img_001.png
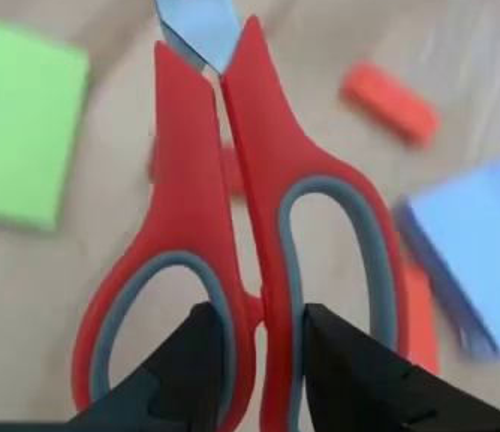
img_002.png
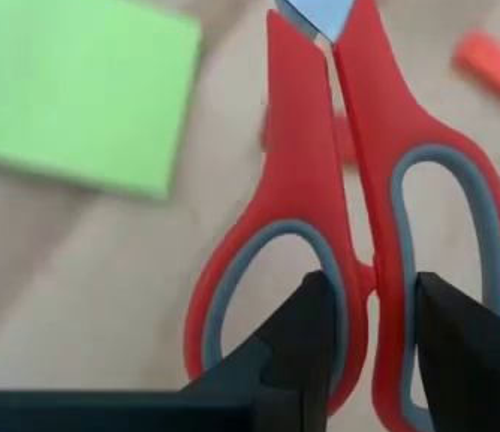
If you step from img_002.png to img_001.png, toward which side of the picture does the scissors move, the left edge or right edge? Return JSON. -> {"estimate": "left edge"}
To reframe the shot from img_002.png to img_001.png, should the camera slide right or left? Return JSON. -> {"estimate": "right"}
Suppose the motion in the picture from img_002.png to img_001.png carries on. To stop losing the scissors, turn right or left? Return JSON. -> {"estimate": "left"}
